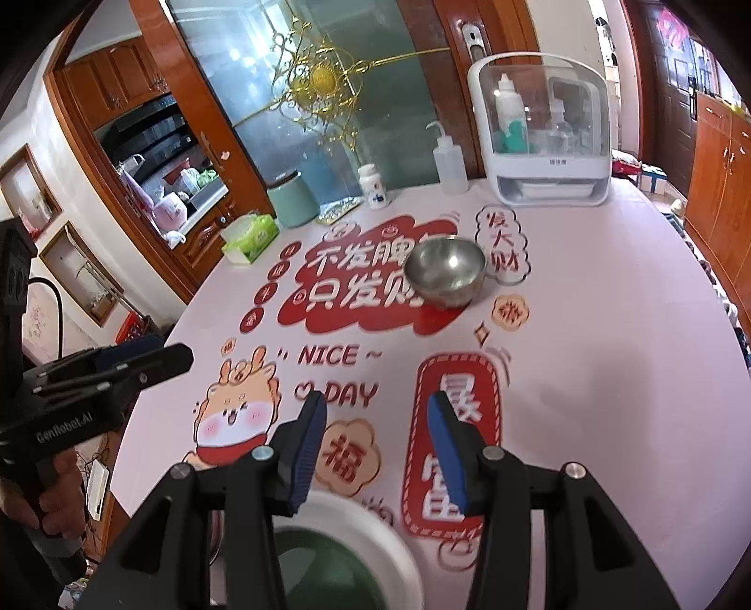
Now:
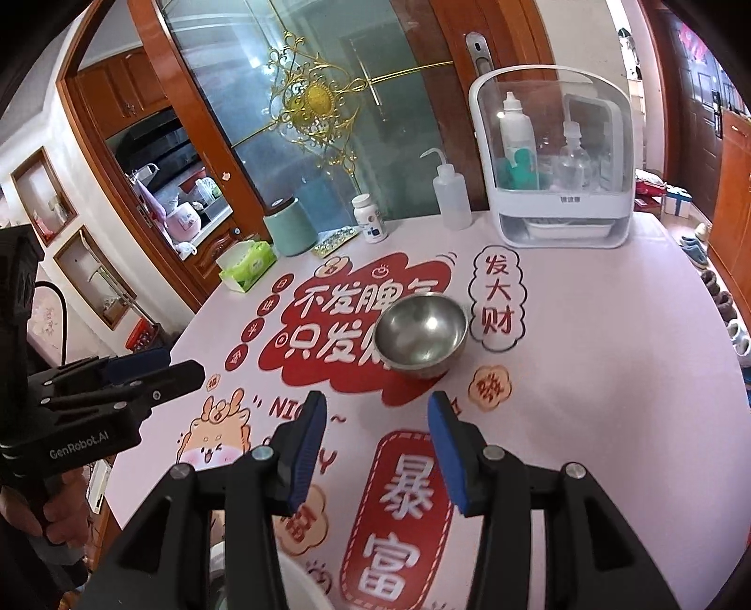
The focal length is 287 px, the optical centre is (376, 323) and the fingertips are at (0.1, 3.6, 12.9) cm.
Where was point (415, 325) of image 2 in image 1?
[440, 261]
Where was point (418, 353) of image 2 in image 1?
[446, 283]
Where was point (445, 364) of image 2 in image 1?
[470, 292]
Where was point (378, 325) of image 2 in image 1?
[406, 263]
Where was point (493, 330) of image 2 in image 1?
[503, 269]
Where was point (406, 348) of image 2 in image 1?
[433, 281]
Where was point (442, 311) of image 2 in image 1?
[462, 248]
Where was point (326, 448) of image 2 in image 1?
[367, 382]
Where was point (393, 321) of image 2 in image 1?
[421, 257]
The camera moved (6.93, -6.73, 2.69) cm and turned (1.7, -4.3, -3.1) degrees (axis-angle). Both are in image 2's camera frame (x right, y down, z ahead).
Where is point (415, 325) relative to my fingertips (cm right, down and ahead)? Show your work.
Same point in image 1: (440, 261)
Lens distortion: small
Corrected for the turn = (440, 261) rotated by (-1.7, 4.3, 3.1) degrees = (466, 273)
Disparity in y = 273 - 325 = -52 px
Pixels from centre = 273 - 323 = -50 px
Depth = (focal length * move down - pixels from centre * move ahead) / disparity = (287 * (-6.73) - (-50) * 2.69) / (-52) = (-1931.51 - (-134.5)) / (-52) = -1797.01 / (-52) = 34.6 cm
Right of the camera = (x - centre x) * depth / focal length = (415 - 376) * 34.6 / 287 = 4.7 cm
Down from the camera = (y - centre y) * depth / focal length = (325 - 323) * 34.6 / 287 = 0.2 cm
From the fingertips = (right, down, depth) - fingertips = (4.7, 0.2, 34.6) - (0.1, 3.6, 12.9) = (4.6, -3.4, 21.7) cm
Between the fingers? no
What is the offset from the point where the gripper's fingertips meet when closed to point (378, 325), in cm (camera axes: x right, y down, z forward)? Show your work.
Same point in image 1: (406, 263)
Lens distortion: small
Corrected for the turn = (406, 263) rotated by (-1.7, 4.3, 3.1) degrees = (431, 274)
Disparity in x = 431 - 378 = 53 px
Pixels from centre = 431 - 376 = 55 px
Depth = (focal length * move right - pixels from centre * move ahead) / disparity = (287 * 6.93 - 55 * 2.69) / 53 = (1988.91 - 147.95) / 53 = 1840.96 / 53 = 34.7 cm
Right of the camera = (x - centre x) * depth / focal length = (378 - 376) * 34.7 / 287 = 0.2 cm
Down from the camera = (y - centre y) * depth / focal length = (325 - 323) * 34.7 / 287 = 0.2 cm
From the fingertips = (right, down, depth) - fingertips = (0.2, 0.2, 34.7) - (0.1, 3.6, 12.9) = (0.1, -3.4, 21.8) cm
Between the fingers? no
